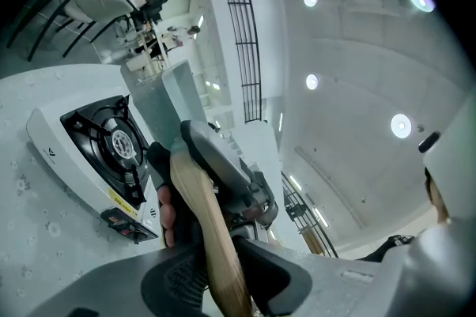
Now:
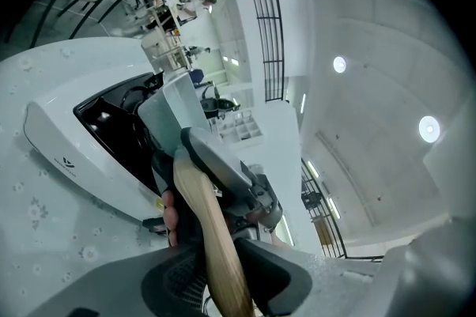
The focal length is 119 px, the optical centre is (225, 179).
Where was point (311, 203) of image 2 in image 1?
[296, 215]
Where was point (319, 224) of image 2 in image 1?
[307, 234]
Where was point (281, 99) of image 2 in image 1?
[259, 119]
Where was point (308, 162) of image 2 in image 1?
[290, 176]
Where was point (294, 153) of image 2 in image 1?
[274, 169]
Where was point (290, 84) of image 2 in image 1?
[267, 105]
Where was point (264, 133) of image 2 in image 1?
[244, 151]
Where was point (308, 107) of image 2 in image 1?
[286, 125]
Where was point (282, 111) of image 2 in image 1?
[261, 130]
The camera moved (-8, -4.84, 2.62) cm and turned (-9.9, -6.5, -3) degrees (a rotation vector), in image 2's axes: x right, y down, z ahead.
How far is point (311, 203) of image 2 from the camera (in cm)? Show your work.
Same point in image 1: (296, 215)
Lens distortion: too large to triangulate
Depth by eye ~ 326.8 cm
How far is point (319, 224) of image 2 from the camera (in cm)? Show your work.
Same point in image 1: (307, 234)
Lens distortion: too large to triangulate
Depth by eye ~ 288.1 cm
